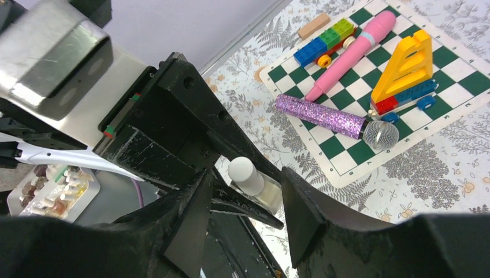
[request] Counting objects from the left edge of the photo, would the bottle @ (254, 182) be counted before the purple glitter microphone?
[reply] yes
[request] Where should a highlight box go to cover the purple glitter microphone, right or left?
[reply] right
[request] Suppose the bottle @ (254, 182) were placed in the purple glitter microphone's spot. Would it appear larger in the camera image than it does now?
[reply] no
